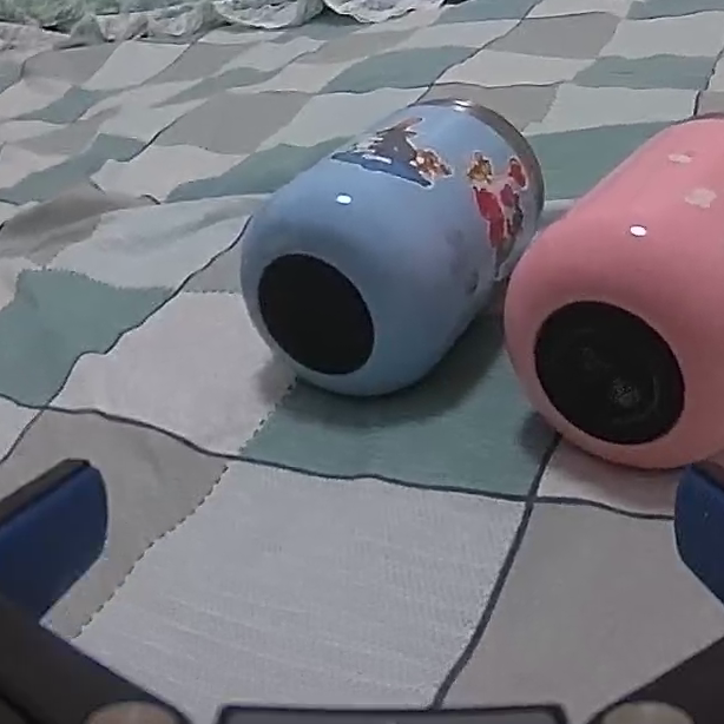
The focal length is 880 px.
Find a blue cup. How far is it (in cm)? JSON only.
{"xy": [368, 264], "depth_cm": 27.4}
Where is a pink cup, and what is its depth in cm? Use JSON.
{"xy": [657, 313], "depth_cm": 21.5}
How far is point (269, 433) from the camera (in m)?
0.29
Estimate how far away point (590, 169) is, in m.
0.45
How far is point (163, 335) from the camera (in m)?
0.36
